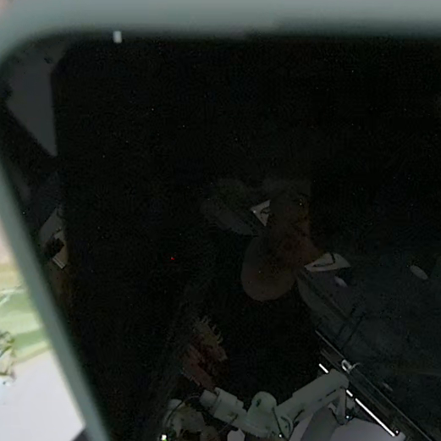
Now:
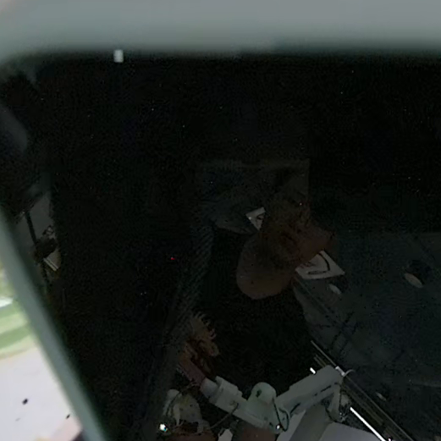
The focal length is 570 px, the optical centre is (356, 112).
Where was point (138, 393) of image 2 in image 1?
on the gripper
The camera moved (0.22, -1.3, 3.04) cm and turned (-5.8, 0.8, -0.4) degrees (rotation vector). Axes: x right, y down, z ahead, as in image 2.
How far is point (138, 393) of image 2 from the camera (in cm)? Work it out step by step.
Match in image 1: it moves with the camera, so can't triangulate
Estimated depth ≈ 7.5 cm
